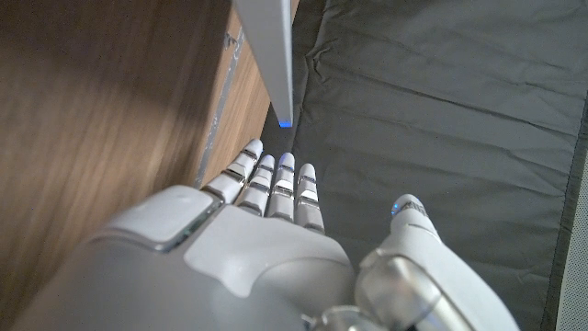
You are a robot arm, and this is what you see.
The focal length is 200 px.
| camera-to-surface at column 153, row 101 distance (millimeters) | 154 |
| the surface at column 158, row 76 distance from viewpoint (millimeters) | 151 |
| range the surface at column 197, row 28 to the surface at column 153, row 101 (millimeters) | 79 |
